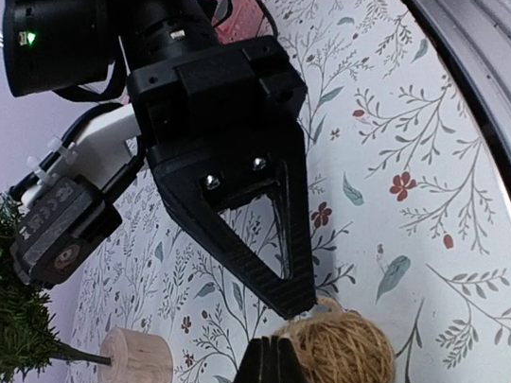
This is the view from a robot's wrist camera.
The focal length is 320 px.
Would tapping the pale wooden round from the left move it closer to the middle of the image?
Answer: yes
Would moving the brown twine ball a bit to the left, as the camera sees it, bring it sideways closer to the pale wooden round?
Answer: yes
If two balls were rolled at equal speed straight from the camera, one to the brown twine ball and one to the pale wooden round, which object would be hit first, the brown twine ball or the pale wooden round?
Answer: the brown twine ball
Which half of the picture (left or right) would you mask so that the brown twine ball stays visible?
Answer: left
